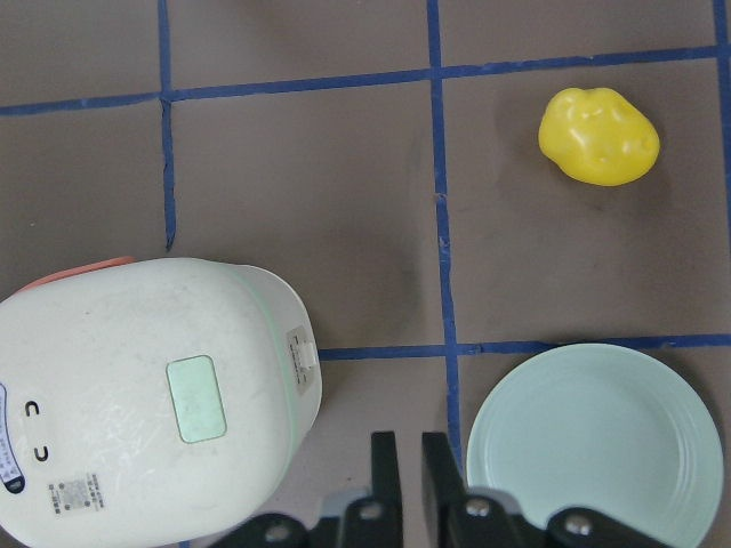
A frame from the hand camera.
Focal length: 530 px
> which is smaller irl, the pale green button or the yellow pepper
The pale green button.
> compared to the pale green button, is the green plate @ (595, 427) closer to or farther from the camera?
Farther.
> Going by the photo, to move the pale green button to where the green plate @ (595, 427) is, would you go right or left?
Right.
